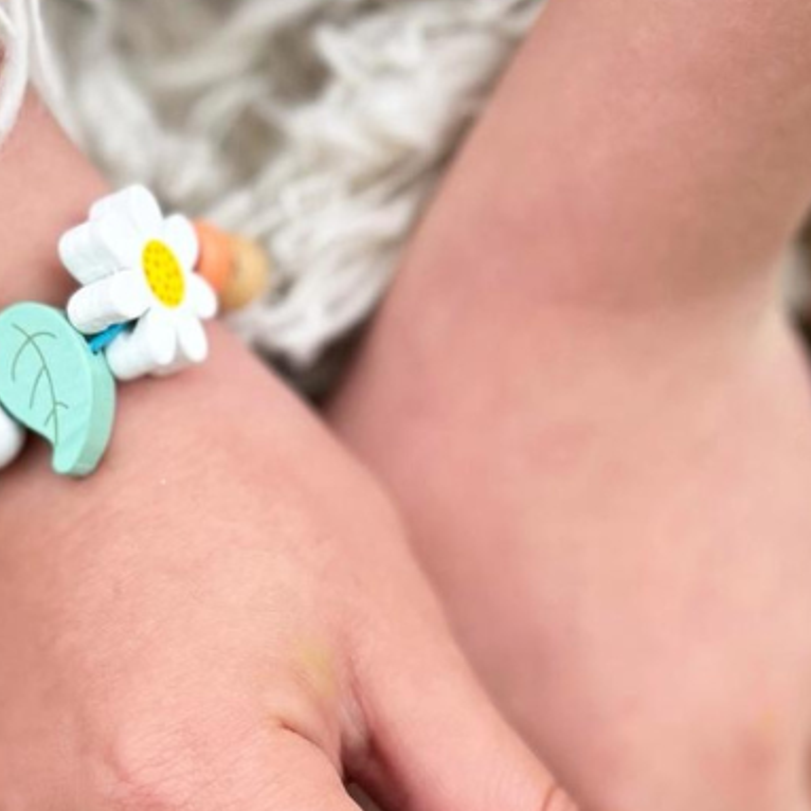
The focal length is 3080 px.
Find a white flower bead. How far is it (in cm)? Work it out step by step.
Position in the image: (138, 286)
Opposite edges: (109, 195), (166, 373)
Size in pixels = √((166 - 109)² + (373 - 195)²) = 187 px
Real size ≈ 2.0 cm
Depth = focal length × real size / size in pixels = 3080 × 2.0 / 187 = 32.9 cm
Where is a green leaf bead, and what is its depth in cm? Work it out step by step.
Position in the image: (51, 382)
Opposite edges: (5, 308), (98, 464)
Size in pixels = √((98 - 5)² + (464 - 308)²) = 182 px
Real size ≈ 2.0 cm
Depth = focal length × real size / size in pixels = 3080 × 2.0 / 182 = 33.8 cm
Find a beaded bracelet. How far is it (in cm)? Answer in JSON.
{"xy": [37, 388], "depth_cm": 33.0}
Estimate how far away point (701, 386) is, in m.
0.361
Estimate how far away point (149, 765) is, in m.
0.318
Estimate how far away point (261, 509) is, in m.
0.329
